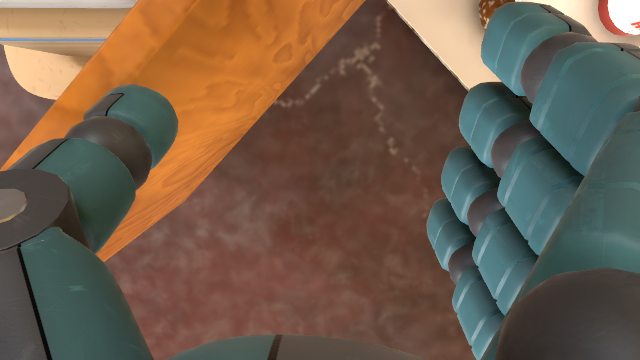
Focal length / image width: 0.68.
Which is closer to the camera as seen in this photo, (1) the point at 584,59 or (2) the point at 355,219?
(1) the point at 584,59

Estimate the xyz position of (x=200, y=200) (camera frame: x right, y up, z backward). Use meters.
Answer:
(-0.302, -0.052, -1.103)

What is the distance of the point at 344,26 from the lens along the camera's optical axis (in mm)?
1031

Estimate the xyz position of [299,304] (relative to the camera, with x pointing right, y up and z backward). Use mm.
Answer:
(-54, -329, -1156)

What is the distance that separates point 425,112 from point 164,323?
871 millimetres

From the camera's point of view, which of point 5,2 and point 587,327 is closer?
point 587,327

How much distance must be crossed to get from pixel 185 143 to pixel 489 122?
13.27 inches

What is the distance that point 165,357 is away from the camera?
3.873ft

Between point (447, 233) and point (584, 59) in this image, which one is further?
point (447, 233)

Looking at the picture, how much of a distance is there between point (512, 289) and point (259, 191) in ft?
3.248

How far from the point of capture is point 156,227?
1115 mm

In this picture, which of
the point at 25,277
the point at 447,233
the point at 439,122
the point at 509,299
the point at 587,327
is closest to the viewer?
the point at 587,327

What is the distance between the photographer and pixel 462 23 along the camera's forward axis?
0.918 m

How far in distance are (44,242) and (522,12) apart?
14.4cm

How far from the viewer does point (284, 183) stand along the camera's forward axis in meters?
1.097

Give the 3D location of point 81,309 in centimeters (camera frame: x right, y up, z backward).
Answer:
(-4.7, -2.6, -8.7)

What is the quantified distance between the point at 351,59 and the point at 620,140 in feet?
3.310

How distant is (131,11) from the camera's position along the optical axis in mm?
187

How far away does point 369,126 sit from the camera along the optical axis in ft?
3.520

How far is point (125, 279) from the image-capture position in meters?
1.140

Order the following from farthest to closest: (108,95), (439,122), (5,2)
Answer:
1. (439,122)
2. (5,2)
3. (108,95)

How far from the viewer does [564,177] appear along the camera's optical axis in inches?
4.50

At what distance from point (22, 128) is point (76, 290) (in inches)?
47.18
